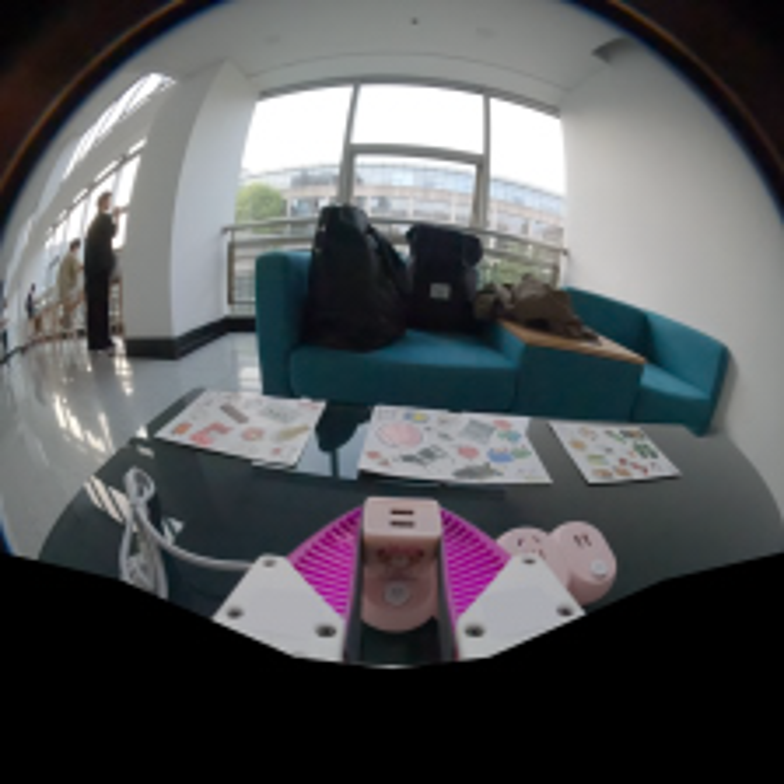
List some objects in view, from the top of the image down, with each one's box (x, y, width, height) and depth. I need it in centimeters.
black backpack: [304, 206, 106, 144]; 72.0 cm
black backpack: [406, 224, 77, 108]; 107.0 cm
teal sofa: [256, 252, 384, 168]; 74.2 cm
brown bag: [472, 276, 126, 64]; 79.0 cm
sticker sheet: [158, 392, 168, 77]; 35.8 cm
sticker sheet: [360, 406, 190, 77]; 35.7 cm
sticker sheet: [550, 424, 129, 59]; 34.6 cm
pink round power strip: [550, 522, 66, 84]; 16.6 cm

